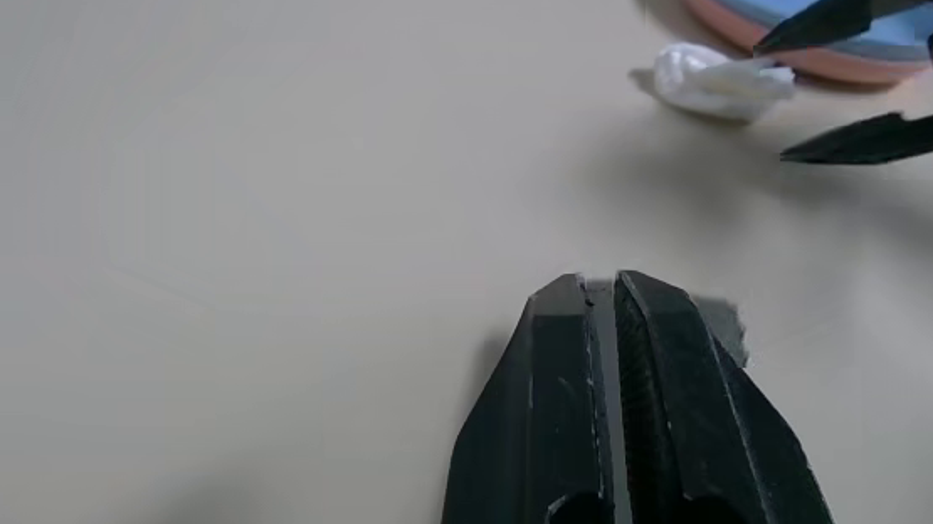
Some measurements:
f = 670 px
Range to the small white scrap @ x=696, y=78?
(A) 33 centimetres
(B) 67 centimetres
=> A
I need the length of the small white scrap @ x=696, y=78.
(A) 7 centimetres
(B) 14 centimetres
(C) 3 centimetres
(D) 2 centimetres
=> A
is the small white scrap @ x=696, y=78 thinner than 1.7 centimetres across
(A) Yes
(B) No
=> B
